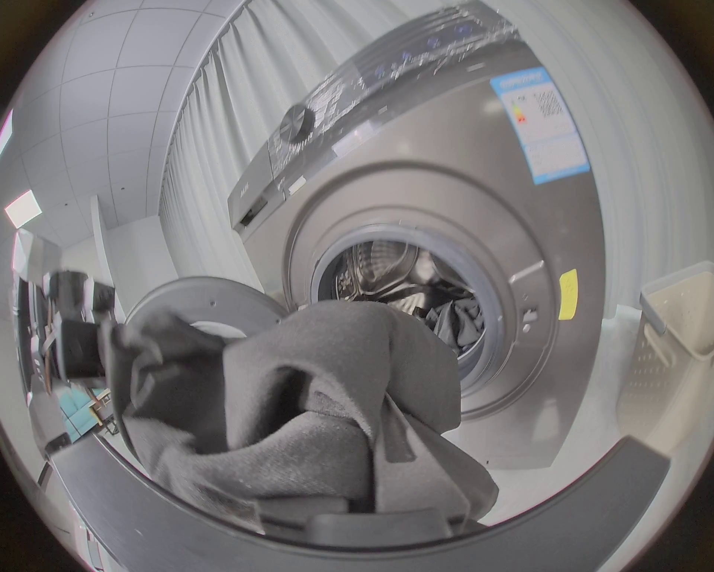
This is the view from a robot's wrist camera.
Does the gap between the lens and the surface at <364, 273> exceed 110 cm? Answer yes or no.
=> no
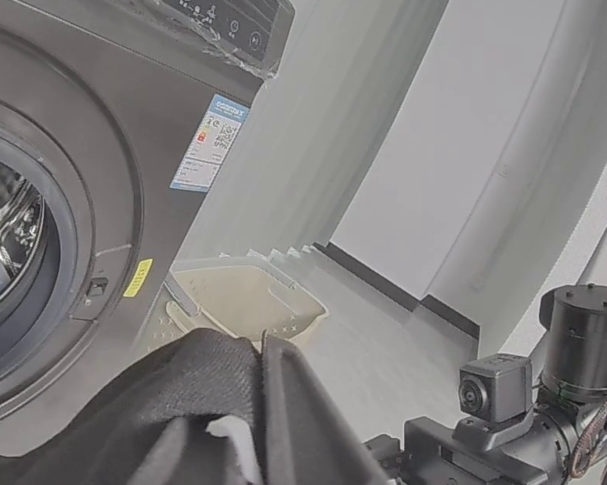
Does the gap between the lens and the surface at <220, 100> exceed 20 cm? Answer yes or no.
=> yes
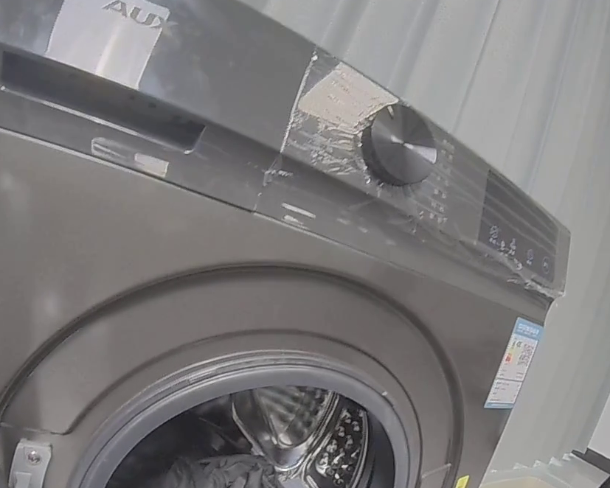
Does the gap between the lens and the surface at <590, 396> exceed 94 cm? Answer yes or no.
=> yes
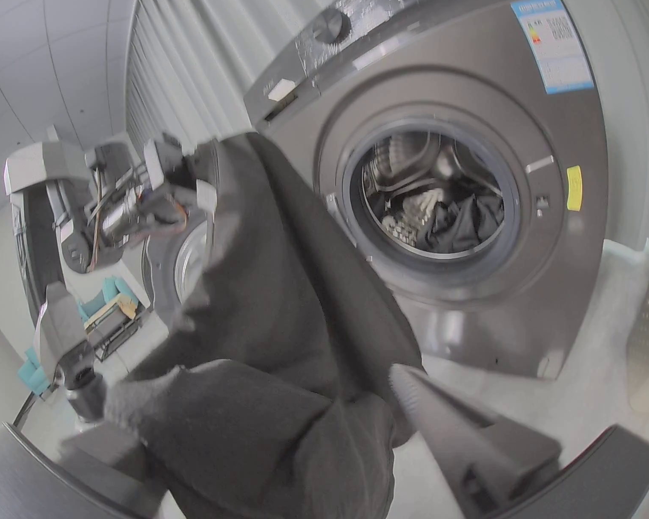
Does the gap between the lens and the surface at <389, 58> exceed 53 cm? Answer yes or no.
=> no
